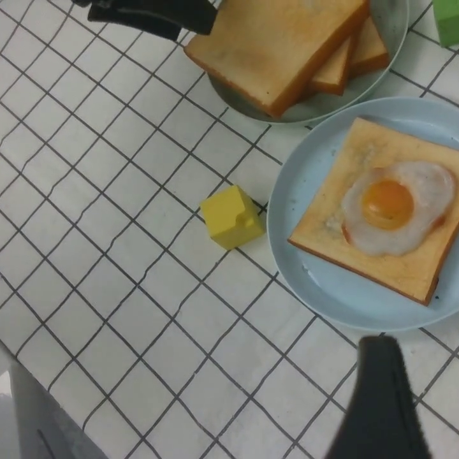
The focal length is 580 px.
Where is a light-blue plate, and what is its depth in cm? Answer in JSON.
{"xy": [342, 295], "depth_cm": 44.2}
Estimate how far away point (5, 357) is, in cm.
51.7
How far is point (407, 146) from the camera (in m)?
0.45
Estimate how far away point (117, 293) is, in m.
0.51
